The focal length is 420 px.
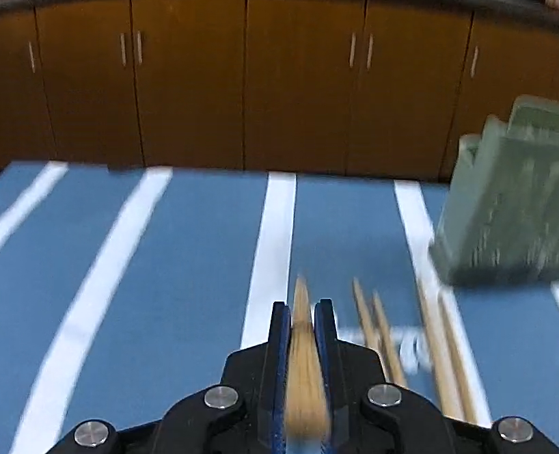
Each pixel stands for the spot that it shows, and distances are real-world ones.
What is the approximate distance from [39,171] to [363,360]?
464 mm

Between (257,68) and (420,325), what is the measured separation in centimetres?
120.6

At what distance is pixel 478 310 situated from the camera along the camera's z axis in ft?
0.988

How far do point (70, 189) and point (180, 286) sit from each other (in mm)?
193

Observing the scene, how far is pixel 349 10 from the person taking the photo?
120.1 centimetres

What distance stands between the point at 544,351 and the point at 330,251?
195 mm

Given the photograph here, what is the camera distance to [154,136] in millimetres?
1472

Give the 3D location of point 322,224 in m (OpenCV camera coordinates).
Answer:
(0.039, -0.002, 0.380)

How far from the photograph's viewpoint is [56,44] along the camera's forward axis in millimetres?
1229

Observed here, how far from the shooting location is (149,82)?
1.341m

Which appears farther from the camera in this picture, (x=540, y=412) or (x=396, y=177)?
(x=396, y=177)

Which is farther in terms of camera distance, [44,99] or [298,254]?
[44,99]

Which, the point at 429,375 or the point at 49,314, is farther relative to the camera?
the point at 49,314

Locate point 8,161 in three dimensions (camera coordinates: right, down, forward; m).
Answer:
(-1.154, -0.260, 1.508)

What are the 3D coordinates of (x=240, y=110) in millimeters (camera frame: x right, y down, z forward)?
(-136, -401, 1417)

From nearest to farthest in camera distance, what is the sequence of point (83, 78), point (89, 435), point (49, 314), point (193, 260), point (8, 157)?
1. point (89, 435)
2. point (49, 314)
3. point (193, 260)
4. point (83, 78)
5. point (8, 157)

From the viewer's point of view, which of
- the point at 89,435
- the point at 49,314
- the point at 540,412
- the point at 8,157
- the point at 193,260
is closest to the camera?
the point at 89,435

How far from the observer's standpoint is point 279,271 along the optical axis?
33.1cm

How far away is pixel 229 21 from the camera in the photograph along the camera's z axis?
4.013 ft

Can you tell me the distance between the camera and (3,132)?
1422mm

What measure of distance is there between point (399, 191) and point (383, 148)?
1.142 metres

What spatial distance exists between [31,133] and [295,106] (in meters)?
1.044

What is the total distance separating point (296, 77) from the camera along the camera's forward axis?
134.6cm
